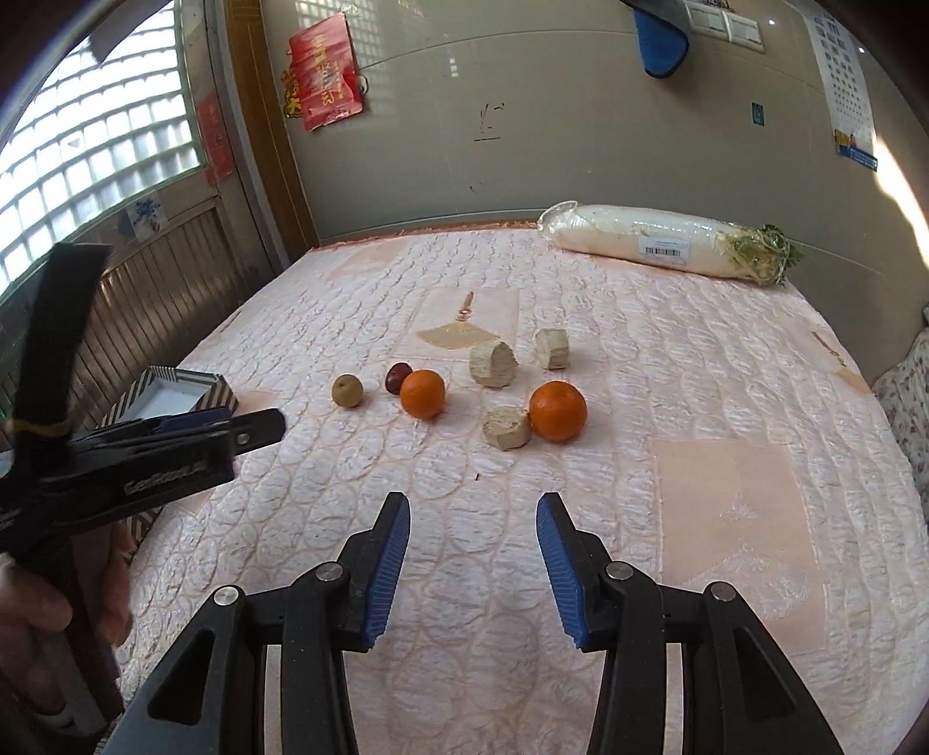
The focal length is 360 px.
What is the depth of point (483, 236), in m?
0.502
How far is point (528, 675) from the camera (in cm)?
11.8
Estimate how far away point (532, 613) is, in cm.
13.8
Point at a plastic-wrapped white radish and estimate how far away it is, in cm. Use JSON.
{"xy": [653, 237], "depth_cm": 32.6}
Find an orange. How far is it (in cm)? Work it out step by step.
Pixel: (556, 405)
Edge pixels: (558, 381), (558, 441)
Size in pixels = 441 - 381 = 60 px
Real size: about 3.4 cm
Depth = focal length * real size / size in pixels = 360 * 3.4 / 60 = 20.4 cm
